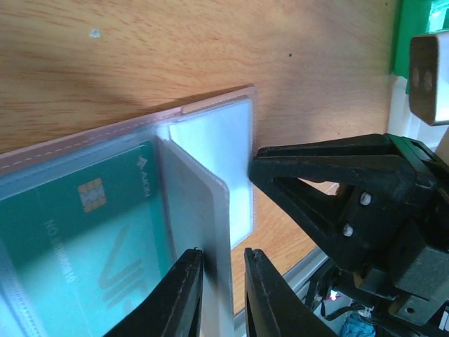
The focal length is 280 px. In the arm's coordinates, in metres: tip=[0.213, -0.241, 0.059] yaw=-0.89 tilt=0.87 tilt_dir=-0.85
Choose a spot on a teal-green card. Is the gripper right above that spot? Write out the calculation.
Teal-green card: pixel (85, 238)
Where the gripper would land: (175, 233)
Gap right in the image ≈ -0.028 m
Gap up in the image ≈ 0.005 m
Image right, in the arm's axes = (cos(yaw), sin(yaw)) = (cos(-0.89), sin(-0.89)) = (0.629, -0.777)
Image up, in the arm's axes = (-sin(yaw), cos(yaw)) = (0.777, 0.629)
Move = gap right × image right + gap up × image up = -0.028 × (0.629, -0.777) + 0.005 × (0.777, 0.629) = (-0.014, 0.025) m
Goal = tip + move = (0.213, -0.241) + (-0.014, 0.025) = (0.199, -0.216) m
Distance to move = √((-0.014)² + 0.025²) = 0.029 m
Lined up (within 0.02 m)? 0.029 ≥ 0.02, so no
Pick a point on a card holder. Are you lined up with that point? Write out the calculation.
Card holder: pixel (97, 222)
Where the gripper would land: (175, 233)
Gap right in the image ≈ -0.022 m
Gap up in the image ≈ 0.009 m
Image right, in the arm's axes = (cos(yaw), sin(yaw)) = (cos(-0.89), sin(-0.89)) = (0.629, -0.777)
Image up, in the arm's axes = (-sin(yaw), cos(yaw)) = (0.777, 0.629)
Move = gap right × image right + gap up × image up = -0.022 × (0.629, -0.777) + 0.009 × (0.777, 0.629) = (-0.007, 0.023) m
Goal = tip + move = (0.213, -0.241) + (-0.007, 0.023) = (0.206, -0.218) m
Distance to move = √((-0.007)² + 0.023²) = 0.024 m
Lined up (within 0.02 m)? 0.024 ≥ 0.02, so no
